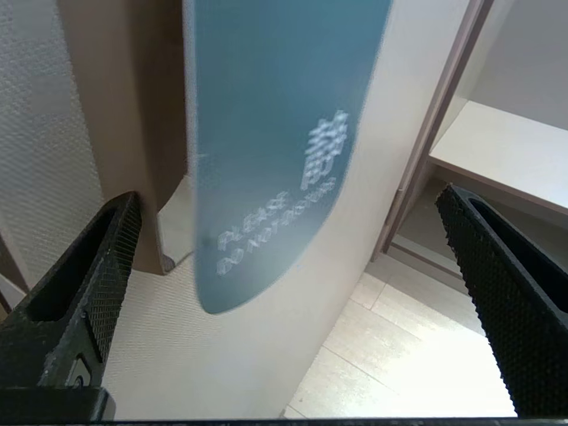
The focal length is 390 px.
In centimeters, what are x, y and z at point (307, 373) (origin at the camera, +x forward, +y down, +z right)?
(94.2, 39.3, 5.8)

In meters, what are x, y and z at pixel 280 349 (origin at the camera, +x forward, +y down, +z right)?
(0.616, 0.219, -0.007)

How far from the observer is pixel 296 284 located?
0.551m

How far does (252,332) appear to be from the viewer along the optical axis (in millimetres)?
461

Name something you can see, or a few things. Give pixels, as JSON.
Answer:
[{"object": "sign", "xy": [271, 119]}]

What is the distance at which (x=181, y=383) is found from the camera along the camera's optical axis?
0.342 meters

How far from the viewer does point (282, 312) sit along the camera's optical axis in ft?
1.786

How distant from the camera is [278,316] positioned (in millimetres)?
534

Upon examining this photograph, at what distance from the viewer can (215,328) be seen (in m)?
0.356

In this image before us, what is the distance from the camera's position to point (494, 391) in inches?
40.80

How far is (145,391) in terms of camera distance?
0.946 ft
